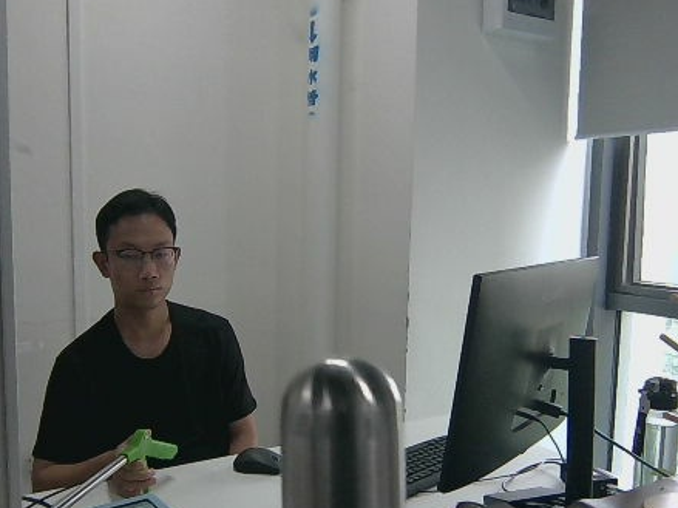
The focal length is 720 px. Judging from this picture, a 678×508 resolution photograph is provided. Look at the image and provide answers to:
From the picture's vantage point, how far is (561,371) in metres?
1.27

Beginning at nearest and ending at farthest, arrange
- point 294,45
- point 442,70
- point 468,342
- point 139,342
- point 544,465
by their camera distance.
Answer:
point 468,342
point 544,465
point 139,342
point 442,70
point 294,45

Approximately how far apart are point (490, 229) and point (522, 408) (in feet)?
5.00

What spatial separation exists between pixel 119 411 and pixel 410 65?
1463 mm

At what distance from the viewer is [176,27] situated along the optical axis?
2.65m

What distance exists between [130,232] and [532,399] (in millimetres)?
893

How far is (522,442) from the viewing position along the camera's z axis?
3.895 ft

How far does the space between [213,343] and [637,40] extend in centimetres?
187.2

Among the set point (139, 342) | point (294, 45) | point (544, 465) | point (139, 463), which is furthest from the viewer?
point (294, 45)

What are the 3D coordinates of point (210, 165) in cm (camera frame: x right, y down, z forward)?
(-49.3, -33.8, 275.6)

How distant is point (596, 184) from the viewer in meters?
2.91

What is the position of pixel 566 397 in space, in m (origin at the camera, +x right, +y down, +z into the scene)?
(0.412, 0.262, 1.325)

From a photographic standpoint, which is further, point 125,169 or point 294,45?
point 294,45

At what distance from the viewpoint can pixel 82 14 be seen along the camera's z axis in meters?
2.47

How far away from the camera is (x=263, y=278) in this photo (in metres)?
2.90

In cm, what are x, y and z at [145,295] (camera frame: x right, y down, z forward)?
(-43.0, 9.3, 157.7)

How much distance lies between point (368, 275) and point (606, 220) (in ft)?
3.38

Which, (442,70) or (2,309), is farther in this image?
(442,70)

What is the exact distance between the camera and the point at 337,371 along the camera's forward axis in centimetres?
12.5

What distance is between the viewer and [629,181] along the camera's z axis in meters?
2.91

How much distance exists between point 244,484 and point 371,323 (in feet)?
4.13

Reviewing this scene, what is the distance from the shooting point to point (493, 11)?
2.51 m

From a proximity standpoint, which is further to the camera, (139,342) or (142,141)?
(142,141)
